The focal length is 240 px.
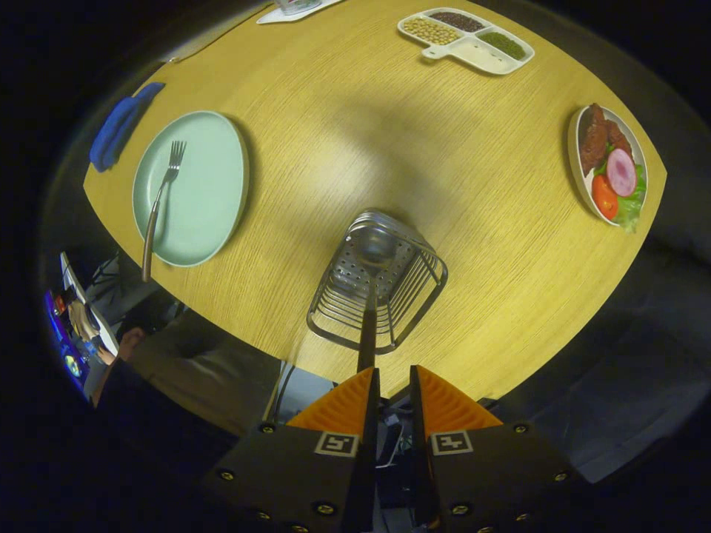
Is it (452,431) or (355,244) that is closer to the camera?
(452,431)

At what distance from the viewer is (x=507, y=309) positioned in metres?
0.268

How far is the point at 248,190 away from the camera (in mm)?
236

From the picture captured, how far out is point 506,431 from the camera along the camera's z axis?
0.053m

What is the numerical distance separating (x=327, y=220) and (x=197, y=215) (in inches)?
6.51

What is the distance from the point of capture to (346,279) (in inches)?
9.85

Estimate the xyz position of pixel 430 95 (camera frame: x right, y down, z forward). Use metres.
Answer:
(0.066, -0.206, 0.183)

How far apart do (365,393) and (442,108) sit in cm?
28.5

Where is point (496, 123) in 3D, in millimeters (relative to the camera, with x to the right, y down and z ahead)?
(141, -182, 185)

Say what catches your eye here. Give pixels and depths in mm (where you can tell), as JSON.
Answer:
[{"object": "wire cutlery holder", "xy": [378, 282]}, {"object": "fork", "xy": [151, 235]}, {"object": "spoon", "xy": [372, 252], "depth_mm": 235}, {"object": "green plate", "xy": [212, 184], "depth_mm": 228}]

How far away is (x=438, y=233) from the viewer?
24.0 centimetres

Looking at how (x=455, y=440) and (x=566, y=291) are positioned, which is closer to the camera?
(x=455, y=440)

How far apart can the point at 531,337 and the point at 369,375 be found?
0.310 m

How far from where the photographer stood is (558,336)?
11.21 inches

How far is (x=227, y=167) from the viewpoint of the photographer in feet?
0.720

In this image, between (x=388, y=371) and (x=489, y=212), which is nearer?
(x=489, y=212)

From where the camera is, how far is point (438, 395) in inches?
3.84

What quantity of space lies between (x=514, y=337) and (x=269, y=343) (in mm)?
355
